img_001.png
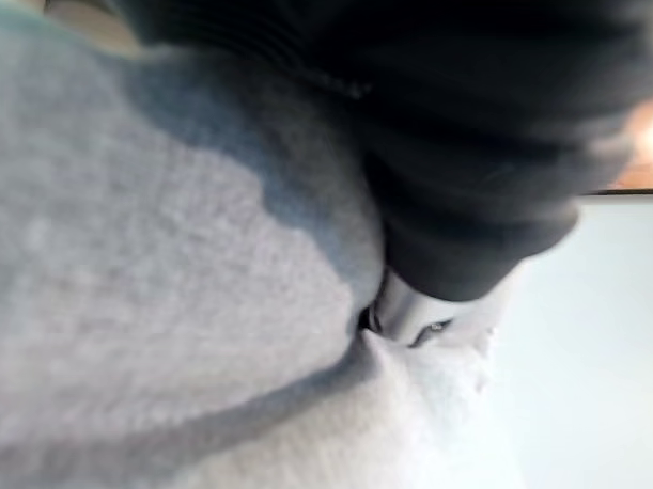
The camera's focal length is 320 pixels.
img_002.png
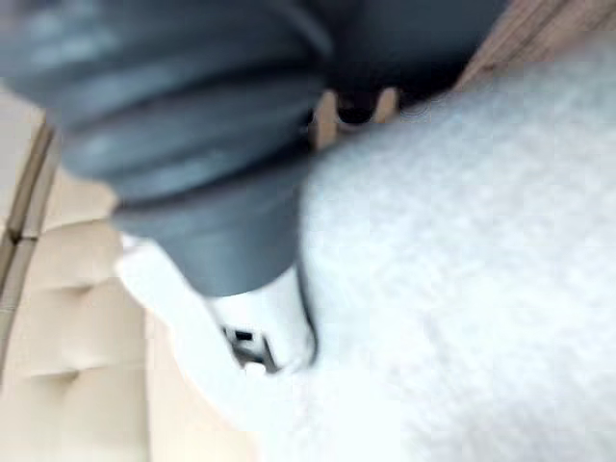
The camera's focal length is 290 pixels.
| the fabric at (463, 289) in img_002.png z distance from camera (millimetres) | 71 |
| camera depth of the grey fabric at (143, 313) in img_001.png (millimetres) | 53 |
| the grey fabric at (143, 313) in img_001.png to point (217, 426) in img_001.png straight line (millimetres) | 26 |
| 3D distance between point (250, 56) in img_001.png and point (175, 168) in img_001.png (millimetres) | 27 |
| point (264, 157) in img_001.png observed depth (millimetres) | 64 |
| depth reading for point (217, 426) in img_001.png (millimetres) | 61 |
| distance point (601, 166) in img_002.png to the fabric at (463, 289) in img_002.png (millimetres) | 58 |
